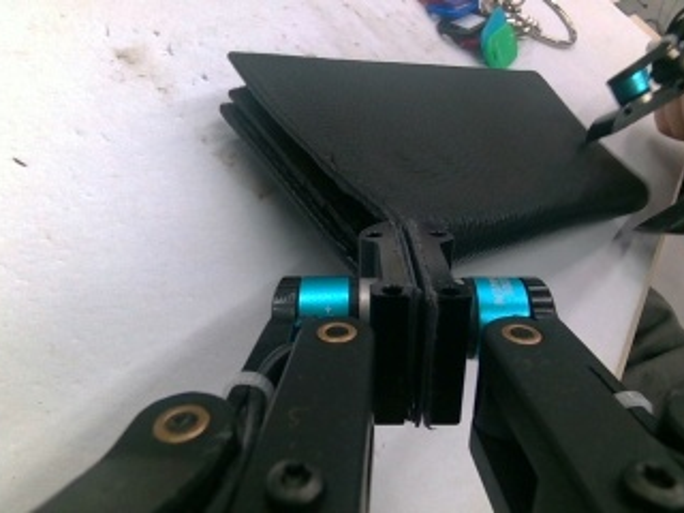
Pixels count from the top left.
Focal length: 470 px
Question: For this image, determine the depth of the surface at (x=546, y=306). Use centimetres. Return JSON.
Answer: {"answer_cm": 8.4}

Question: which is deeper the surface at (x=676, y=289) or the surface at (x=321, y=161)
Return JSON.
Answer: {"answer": "surface at (x=676, y=289)"}

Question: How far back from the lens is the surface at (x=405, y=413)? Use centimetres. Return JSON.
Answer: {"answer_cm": 8.5}

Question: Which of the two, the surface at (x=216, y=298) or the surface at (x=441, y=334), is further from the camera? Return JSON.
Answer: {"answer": "surface at (x=216, y=298)"}

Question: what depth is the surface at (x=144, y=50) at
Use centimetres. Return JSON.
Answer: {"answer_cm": 17.0}

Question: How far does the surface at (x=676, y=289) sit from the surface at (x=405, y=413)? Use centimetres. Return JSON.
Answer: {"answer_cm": 182.1}

